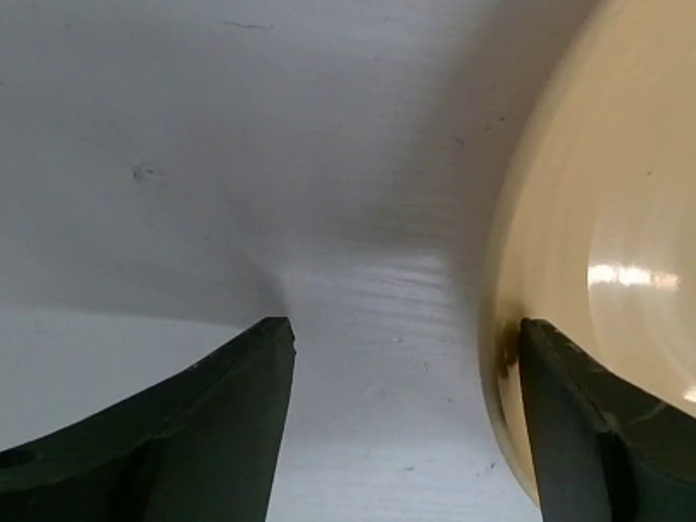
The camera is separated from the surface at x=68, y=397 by 16 centimetres.
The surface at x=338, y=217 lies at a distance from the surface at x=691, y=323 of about 9 centimetres.
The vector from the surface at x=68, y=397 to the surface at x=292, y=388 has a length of 5 centimetres.
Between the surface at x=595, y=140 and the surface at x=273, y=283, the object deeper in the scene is the surface at x=273, y=283.
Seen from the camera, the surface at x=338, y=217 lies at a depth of 14 centimetres.
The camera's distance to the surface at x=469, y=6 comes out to 12 centimetres.
